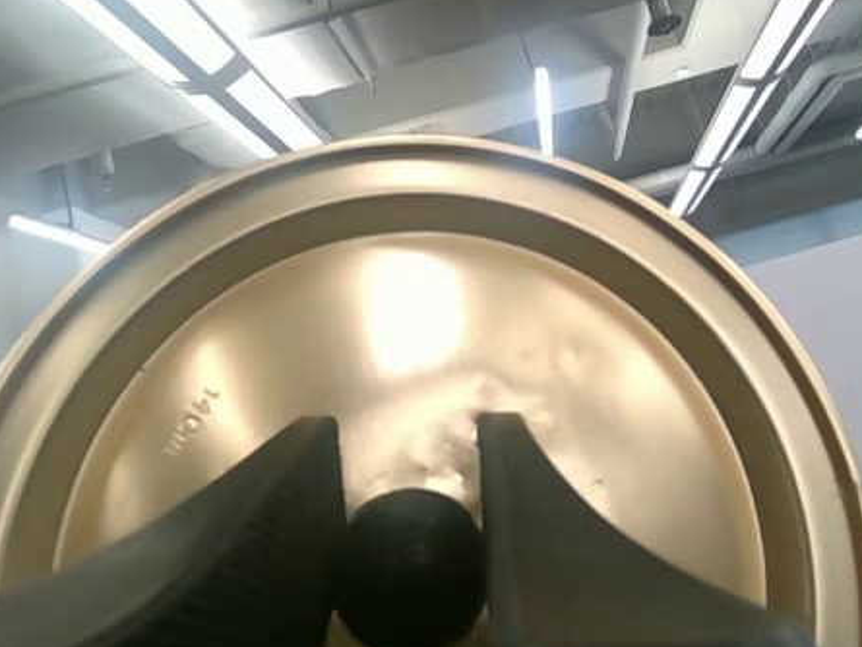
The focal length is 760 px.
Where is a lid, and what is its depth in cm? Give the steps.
Location: (401, 289)
Edges: (11, 357), (852, 457)
Size in pixels = √((852 − 11)² + (457 − 357)²) = 847 px
Physical size ≈ 15.4 cm
Distance = focal length × physical size / size in pixels = 760 × 15.4 / 847 = 13.8 cm
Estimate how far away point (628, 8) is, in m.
3.49
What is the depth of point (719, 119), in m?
3.72
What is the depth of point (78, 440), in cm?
13.6
